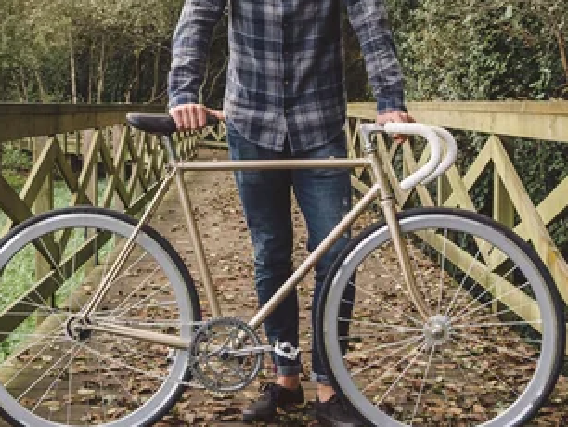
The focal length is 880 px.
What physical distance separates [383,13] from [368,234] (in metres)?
0.71

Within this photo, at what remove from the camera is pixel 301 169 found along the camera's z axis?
278 cm

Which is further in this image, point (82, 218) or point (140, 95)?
point (140, 95)

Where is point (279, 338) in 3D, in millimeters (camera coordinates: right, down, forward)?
(-17, 409, 2932)

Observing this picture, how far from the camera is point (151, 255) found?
8.74ft

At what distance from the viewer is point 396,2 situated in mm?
11070

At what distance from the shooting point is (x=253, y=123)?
9.10ft

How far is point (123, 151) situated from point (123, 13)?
12209 millimetres

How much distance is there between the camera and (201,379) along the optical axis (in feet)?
8.57

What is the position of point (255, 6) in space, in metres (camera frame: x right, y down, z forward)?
(-0.09, -0.66, 2.74)

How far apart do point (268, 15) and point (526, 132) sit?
1561mm

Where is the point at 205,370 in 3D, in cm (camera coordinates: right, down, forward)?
(-23, 46, 263)

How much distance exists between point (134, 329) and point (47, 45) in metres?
18.0

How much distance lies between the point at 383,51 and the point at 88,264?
3.45 m

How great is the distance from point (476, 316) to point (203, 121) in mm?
1195

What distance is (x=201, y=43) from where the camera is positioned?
2.81 m

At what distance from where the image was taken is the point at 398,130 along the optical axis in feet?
8.26

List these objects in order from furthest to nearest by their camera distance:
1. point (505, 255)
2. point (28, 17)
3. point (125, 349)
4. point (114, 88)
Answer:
point (114, 88)
point (28, 17)
point (125, 349)
point (505, 255)

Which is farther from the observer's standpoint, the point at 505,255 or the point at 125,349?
the point at 125,349

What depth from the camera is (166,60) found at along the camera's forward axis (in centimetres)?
2480

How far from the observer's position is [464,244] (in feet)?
10.5

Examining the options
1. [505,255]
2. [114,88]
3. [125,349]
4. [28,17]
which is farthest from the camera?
[114,88]

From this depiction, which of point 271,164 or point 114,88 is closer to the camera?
point 271,164
